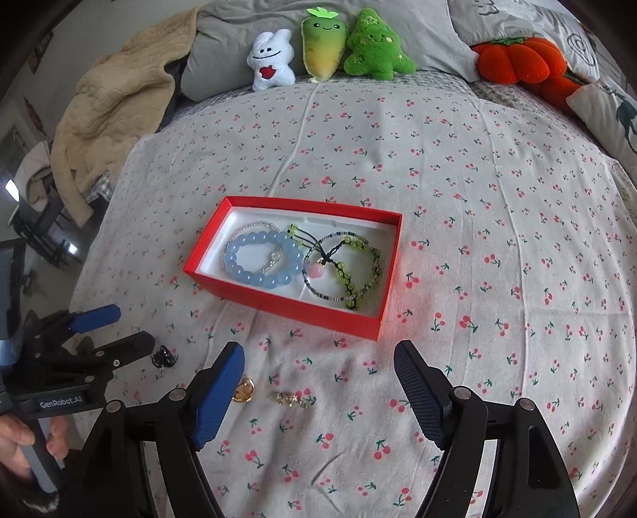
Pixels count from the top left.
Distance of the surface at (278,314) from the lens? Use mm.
It's roughly 221 mm from the lens.
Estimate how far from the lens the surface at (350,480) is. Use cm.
Roughly 14.0 cm.
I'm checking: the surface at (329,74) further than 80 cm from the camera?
nope
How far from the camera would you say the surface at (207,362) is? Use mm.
That's 213 mm.
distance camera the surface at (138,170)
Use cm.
I'd say 47.7 cm.
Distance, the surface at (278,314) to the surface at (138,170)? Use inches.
~24.2 in
